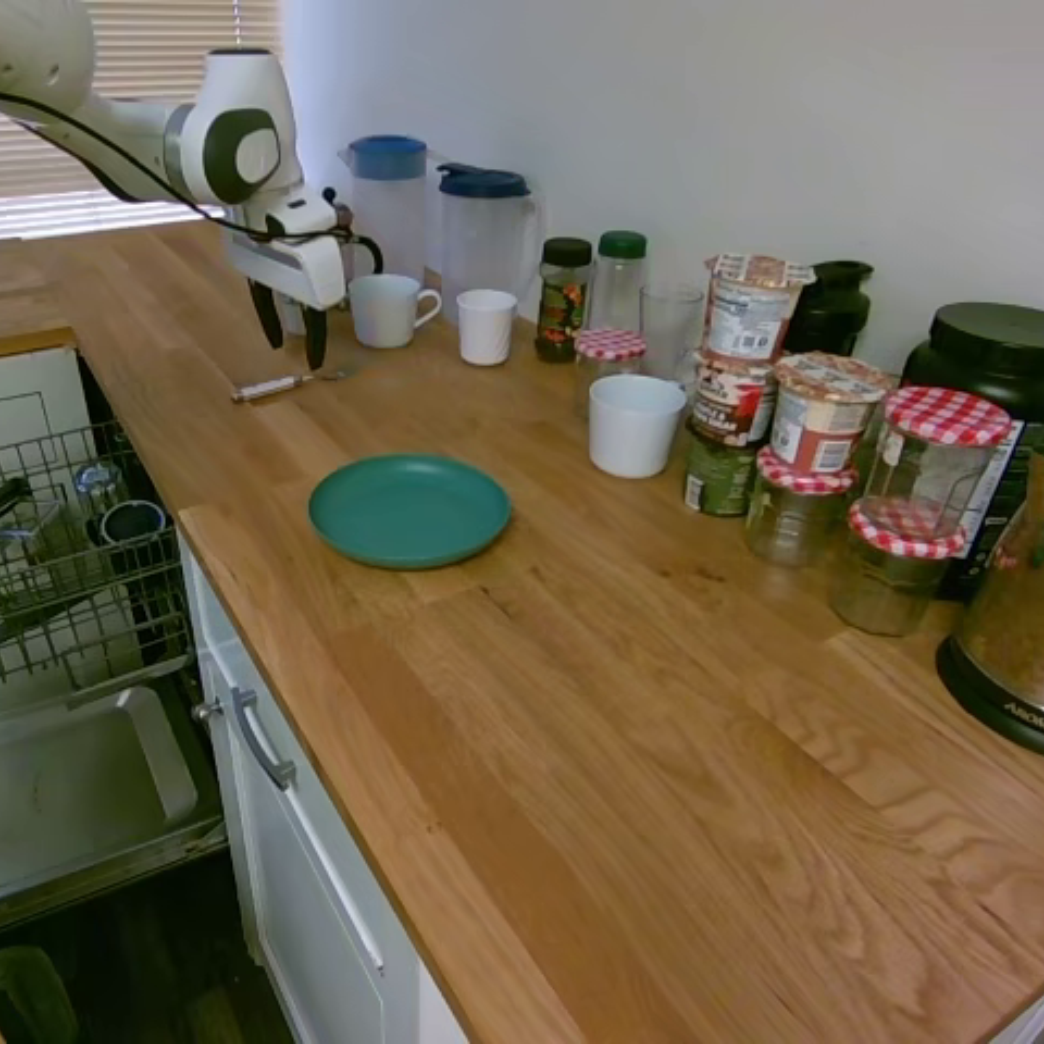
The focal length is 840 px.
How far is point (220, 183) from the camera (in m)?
0.80
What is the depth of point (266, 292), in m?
1.04
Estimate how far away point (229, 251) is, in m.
1.04
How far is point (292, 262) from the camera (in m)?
0.94
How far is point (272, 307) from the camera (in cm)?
106.0
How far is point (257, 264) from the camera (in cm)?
99.8
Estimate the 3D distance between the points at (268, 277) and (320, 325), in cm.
8.2
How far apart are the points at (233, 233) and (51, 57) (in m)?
0.43
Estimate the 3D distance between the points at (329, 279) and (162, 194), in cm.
19.0
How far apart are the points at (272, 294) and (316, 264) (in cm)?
15.8
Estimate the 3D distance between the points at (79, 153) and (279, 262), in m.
0.24
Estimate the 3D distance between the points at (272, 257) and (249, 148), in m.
0.17
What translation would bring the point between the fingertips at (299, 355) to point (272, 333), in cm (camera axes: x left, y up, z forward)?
3.4, 2.9, 0.8
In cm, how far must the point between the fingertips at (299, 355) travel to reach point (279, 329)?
4.6
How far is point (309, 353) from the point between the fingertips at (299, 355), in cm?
5.3
